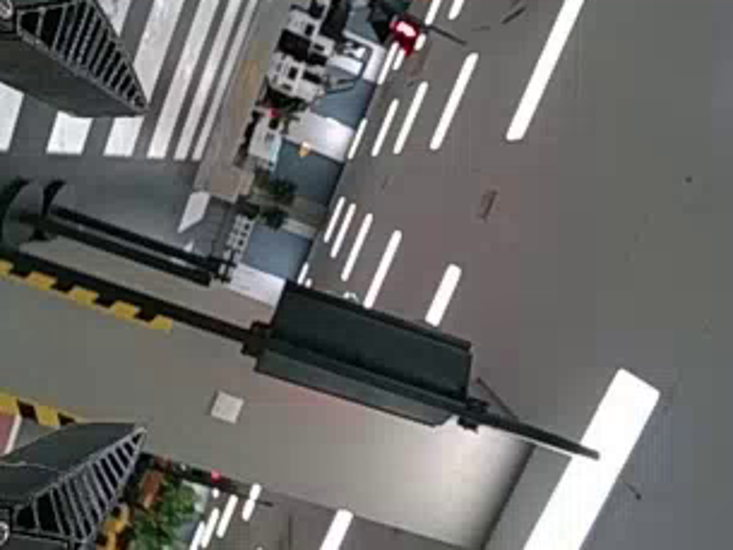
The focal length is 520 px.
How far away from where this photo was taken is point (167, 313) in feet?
4.88

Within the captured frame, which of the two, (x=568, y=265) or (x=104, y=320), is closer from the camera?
(x=104, y=320)

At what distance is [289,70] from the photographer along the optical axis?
6.33 m

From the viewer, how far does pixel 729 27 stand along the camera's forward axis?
7.599 feet

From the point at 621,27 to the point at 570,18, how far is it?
776 mm

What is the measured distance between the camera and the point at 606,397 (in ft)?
7.29

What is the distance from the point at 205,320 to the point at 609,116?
251.3cm

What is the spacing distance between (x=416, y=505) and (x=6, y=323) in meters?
1.95

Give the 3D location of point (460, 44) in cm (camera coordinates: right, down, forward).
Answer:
(107.7, -267.9, 604.7)

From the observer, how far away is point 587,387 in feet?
7.72

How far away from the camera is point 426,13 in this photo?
23.084ft

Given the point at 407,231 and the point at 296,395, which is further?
the point at 407,231

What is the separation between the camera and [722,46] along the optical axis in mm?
2318

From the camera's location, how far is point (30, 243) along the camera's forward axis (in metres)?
2.18

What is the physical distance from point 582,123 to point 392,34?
413.4 cm

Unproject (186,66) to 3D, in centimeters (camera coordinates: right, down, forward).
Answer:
(-121.5, -140.9, 341.0)

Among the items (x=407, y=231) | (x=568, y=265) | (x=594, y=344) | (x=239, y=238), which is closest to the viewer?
(x=594, y=344)

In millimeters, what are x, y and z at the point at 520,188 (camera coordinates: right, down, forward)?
(1054, -598, 3643)

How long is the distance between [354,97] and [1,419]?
6.35 meters

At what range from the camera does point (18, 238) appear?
1995 millimetres

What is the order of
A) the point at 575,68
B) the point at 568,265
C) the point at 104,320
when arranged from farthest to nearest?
the point at 575,68 > the point at 568,265 > the point at 104,320

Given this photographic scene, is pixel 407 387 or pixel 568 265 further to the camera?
pixel 568 265

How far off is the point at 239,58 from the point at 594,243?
12.894ft
